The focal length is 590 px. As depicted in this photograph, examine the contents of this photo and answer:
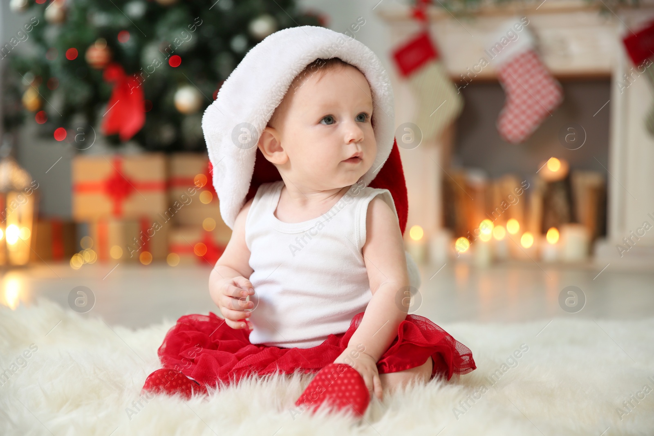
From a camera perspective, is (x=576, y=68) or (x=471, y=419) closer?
(x=471, y=419)

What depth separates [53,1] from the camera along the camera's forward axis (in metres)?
2.39

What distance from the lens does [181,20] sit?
2252 millimetres

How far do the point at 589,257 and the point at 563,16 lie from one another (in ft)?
3.51

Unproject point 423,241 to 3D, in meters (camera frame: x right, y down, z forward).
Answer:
(0.45, 0.11, 2.72)

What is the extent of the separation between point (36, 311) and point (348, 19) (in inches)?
93.7

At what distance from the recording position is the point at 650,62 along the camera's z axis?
2.45m

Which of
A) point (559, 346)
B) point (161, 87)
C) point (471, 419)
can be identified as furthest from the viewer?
point (161, 87)

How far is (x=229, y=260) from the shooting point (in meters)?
0.95

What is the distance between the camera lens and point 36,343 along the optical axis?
103 centimetres

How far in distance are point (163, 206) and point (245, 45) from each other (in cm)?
76

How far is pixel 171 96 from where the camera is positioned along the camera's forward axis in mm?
2375

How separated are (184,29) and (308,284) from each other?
5.57 feet

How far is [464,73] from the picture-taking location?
272 centimetres

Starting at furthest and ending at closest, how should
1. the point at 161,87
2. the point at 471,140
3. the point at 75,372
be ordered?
the point at 471,140 > the point at 161,87 > the point at 75,372

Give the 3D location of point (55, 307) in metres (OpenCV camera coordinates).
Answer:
(-0.53, 0.17, 1.14)

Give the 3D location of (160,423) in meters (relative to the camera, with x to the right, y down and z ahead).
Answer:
(-0.18, 0.22, 0.64)

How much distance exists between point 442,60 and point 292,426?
2.39 m

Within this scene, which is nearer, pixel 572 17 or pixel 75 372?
pixel 75 372

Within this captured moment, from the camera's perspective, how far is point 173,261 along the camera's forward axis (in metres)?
2.51

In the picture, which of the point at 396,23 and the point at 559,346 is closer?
the point at 559,346

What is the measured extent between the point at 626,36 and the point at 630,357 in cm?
189

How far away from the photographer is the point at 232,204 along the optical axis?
3.20 feet
